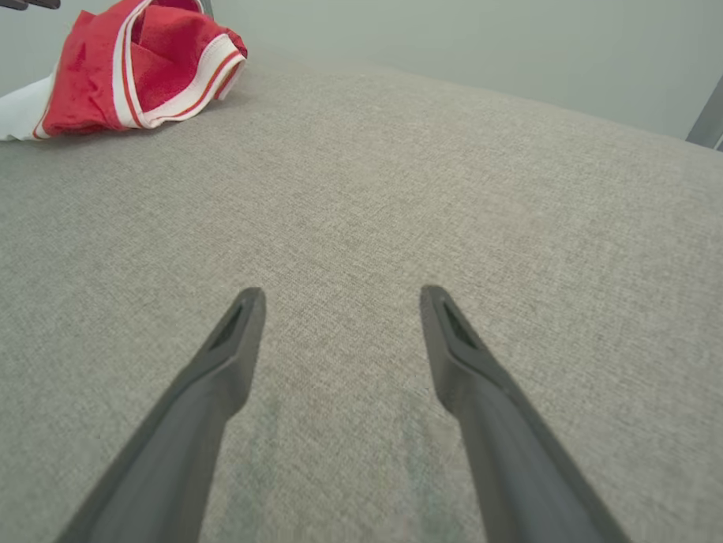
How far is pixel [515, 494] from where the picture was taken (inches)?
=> ~2.5 in
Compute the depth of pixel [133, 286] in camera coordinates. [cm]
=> ~17.5 cm
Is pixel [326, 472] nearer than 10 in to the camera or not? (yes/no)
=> yes
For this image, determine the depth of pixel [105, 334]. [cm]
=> ~15.9 cm
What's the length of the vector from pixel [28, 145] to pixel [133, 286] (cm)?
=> ~21.4 cm
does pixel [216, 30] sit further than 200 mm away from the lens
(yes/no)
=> yes
